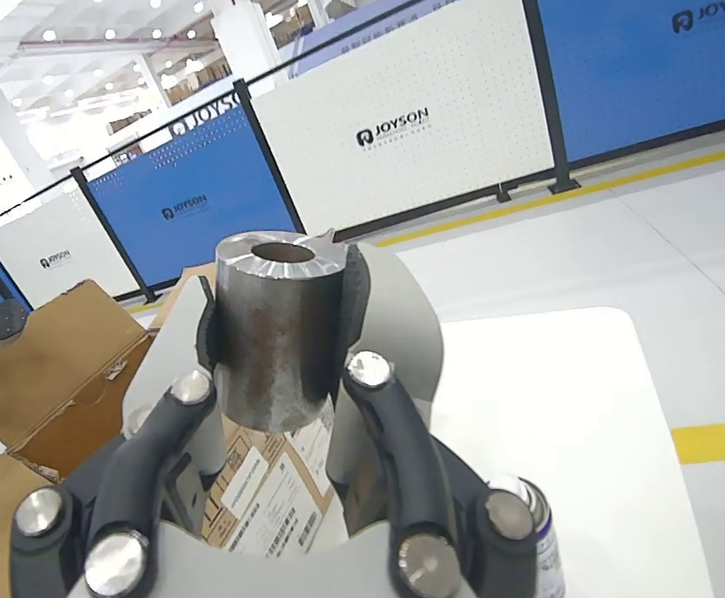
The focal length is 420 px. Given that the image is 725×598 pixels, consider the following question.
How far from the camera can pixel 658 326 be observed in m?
1.349

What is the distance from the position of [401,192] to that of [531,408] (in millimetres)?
2135

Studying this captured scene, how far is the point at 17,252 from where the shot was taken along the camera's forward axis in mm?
2855

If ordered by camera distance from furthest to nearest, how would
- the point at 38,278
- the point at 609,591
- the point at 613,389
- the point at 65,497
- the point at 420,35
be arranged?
the point at 38,278, the point at 420,35, the point at 613,389, the point at 609,591, the point at 65,497

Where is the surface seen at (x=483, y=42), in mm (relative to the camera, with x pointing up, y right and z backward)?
(1212, 585, -2017)

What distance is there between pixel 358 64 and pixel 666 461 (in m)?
2.207

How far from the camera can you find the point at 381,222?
8.653 feet

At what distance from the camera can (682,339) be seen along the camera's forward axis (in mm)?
1284

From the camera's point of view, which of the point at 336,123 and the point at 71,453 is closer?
the point at 71,453

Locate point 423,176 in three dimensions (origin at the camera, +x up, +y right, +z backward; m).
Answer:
(0.659, 0.338, -2.420)

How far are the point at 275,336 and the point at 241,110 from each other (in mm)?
2495

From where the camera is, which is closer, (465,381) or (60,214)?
(465,381)

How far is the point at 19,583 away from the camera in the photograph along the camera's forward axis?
2.42 inches

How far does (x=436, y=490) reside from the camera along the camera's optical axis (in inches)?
3.05

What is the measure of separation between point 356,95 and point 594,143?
1219 millimetres

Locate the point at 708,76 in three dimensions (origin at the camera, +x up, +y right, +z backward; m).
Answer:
(0.988, 1.560, -1.968)

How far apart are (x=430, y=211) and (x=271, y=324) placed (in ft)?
8.290

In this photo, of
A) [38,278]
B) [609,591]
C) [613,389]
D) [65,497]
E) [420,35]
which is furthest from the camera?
[38,278]

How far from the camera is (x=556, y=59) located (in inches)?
79.58

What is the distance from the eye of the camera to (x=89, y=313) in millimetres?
532

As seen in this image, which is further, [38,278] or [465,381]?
[38,278]

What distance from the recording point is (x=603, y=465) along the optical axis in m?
0.399

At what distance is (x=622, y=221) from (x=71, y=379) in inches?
79.86
